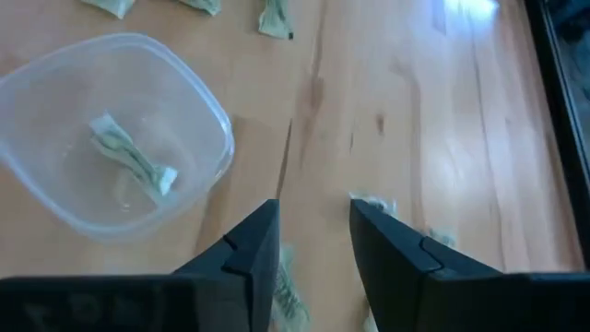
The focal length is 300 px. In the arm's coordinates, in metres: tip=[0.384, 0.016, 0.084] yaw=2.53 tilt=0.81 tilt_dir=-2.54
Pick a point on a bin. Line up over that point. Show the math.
Bin: at (69, 101)
Where the gripper would land: (258, 247)
Gap right in the picture ~ -0.117 m
Gap up in the picture ~ 0.073 m
Picture right, in the arm's axes = (cos(yaw), sin(yaw)) = (cos(2.53), sin(2.53)) = (-0.819, 0.574)
Picture up, in the arm's axes = (-sin(yaw), cos(yaw)) = (-0.574, -0.819)
Move = gap right * picture right + gap up * picture up = -0.117 * (-0.819, 0.574) + 0.073 * (-0.574, -0.819) = (0.054, -0.127) m
Goal = tip + move = (0.384, 0.016) + (0.054, -0.127) = (0.438, -0.111) m
Length of the move = sqrt(0.054**2 + (-0.127)**2) = 0.138 m
Lined up before moving (within 0.02 m)? 0.138 >= 0.02, so no
